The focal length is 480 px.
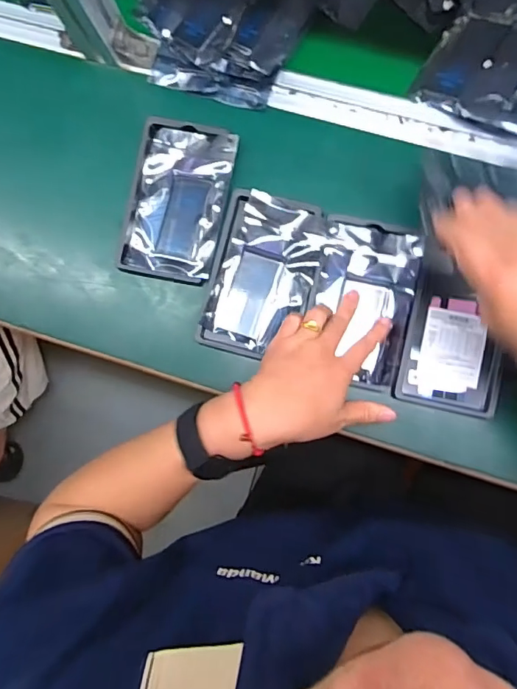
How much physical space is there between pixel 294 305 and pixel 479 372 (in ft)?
0.61

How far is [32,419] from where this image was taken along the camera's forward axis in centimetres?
119.3

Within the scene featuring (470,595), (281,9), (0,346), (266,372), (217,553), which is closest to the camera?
(470,595)

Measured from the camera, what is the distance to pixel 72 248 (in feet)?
1.66

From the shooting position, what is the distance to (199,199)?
1.593 feet

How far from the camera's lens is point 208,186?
48.4 cm

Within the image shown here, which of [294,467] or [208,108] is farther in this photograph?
[294,467]

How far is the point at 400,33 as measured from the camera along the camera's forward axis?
49.9 cm

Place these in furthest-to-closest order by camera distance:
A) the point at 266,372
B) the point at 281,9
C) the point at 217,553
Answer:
the point at 281,9
the point at 266,372
the point at 217,553

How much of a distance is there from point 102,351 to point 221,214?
18.8 centimetres

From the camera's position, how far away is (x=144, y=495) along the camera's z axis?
1.368 feet

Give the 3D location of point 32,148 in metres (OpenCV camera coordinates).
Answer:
(-0.240, -0.209, 0.514)

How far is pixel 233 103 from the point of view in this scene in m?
0.50

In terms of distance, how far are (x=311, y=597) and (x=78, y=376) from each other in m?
1.05

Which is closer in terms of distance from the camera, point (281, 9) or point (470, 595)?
point (470, 595)

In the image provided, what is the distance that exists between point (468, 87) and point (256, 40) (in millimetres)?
211

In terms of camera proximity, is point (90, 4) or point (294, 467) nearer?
point (90, 4)

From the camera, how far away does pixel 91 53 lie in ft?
1.66

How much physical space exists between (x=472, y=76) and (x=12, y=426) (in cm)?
116.5

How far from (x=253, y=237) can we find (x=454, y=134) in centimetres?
22.7

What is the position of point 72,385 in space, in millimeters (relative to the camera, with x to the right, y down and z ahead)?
(-463, 102, 1201)

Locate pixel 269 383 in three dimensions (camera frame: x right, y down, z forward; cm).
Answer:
(0.9, 3.2, 39.6)

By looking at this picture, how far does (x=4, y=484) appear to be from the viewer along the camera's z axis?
1.10m
